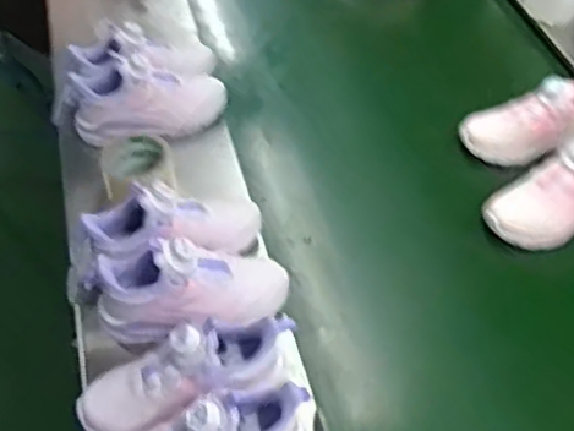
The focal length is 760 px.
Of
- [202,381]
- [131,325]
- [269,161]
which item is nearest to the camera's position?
[202,381]

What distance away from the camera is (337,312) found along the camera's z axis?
94.7 cm

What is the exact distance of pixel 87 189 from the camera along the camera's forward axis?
3.475 ft

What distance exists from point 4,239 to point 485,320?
5.501 ft

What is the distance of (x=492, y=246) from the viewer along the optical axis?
3.406ft

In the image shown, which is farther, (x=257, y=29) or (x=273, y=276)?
(x=257, y=29)

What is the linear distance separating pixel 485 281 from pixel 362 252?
165 millimetres

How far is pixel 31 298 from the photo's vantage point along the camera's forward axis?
2.151 metres

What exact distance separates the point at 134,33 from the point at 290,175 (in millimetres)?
312

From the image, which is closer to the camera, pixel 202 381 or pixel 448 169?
pixel 202 381

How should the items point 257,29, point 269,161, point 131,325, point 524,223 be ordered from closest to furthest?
1. point 131,325
2. point 524,223
3. point 269,161
4. point 257,29

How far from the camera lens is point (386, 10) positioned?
144.6 centimetres

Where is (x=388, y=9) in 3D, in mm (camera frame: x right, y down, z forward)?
(193, -392, 1449)

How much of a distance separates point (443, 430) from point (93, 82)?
667 millimetres

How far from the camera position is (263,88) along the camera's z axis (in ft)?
4.142

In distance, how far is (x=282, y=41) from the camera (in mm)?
1393

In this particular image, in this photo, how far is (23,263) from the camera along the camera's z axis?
2.203 metres

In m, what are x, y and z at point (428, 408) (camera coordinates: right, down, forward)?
(0.163, 0.222, 0.877)

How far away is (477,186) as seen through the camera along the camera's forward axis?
43.89 inches

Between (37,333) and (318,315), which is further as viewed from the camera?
(37,333)

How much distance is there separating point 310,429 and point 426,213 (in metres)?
0.406

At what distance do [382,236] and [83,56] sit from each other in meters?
0.503

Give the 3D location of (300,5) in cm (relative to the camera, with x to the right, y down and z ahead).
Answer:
(2.6, -40.4, 146.6)
